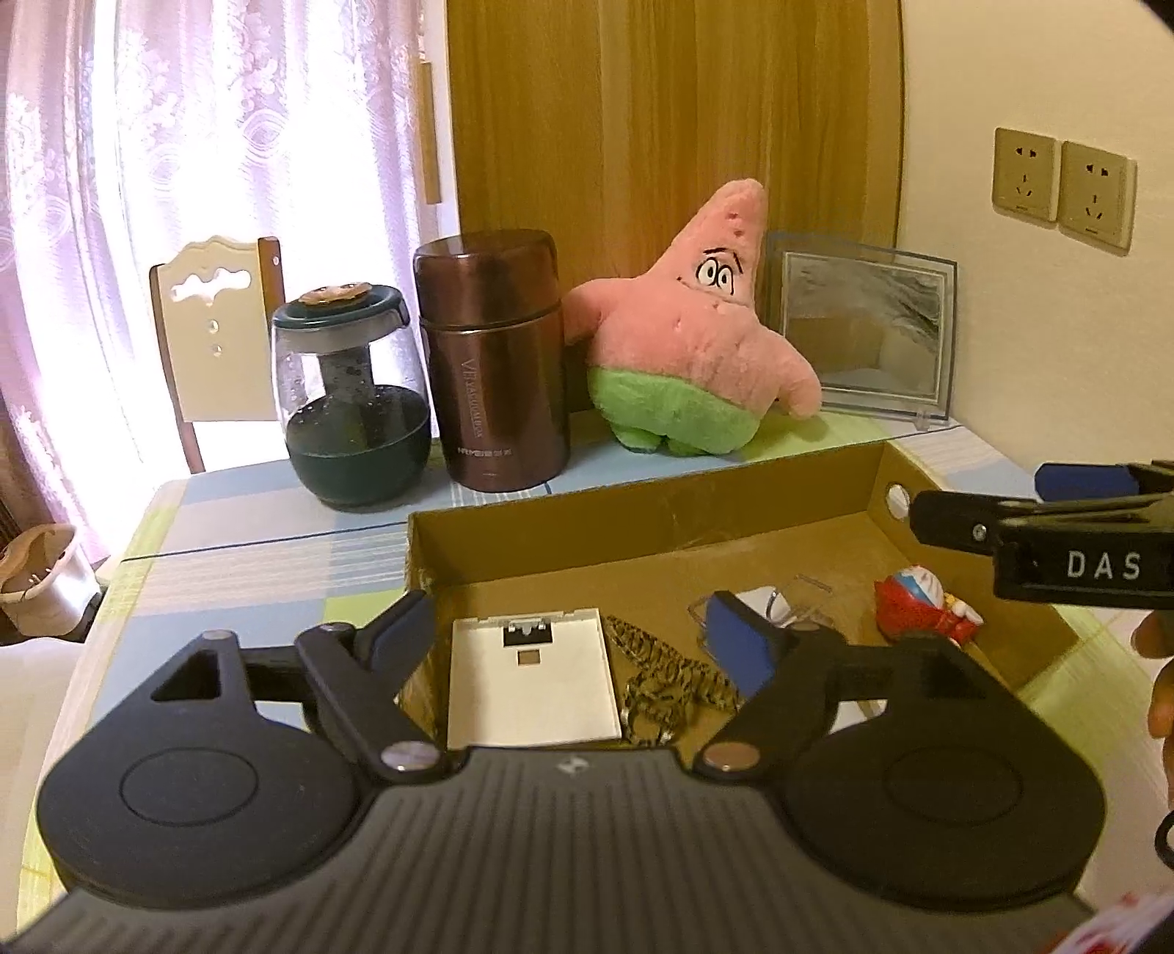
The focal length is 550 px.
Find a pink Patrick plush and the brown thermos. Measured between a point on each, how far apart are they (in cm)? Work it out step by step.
Pink Patrick plush: at (698, 344), depth ≈ 40.0 cm
Brown thermos: at (492, 373), depth ≈ 39.6 cm
Gap across the image ≈ 15.5 cm
Depth gap = 40.0 − 39.6 = 0.4 cm
Total distance = √(gap across the image² + depth gap²) = √(15.5² + 0.4²) = 15.5 cm
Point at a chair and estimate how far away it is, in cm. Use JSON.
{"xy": [217, 329], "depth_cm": 91.2}
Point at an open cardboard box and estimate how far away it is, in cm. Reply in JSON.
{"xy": [661, 498], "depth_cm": 34.2}
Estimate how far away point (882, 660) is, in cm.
8.0
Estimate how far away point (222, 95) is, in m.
0.82
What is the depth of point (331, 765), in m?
0.05
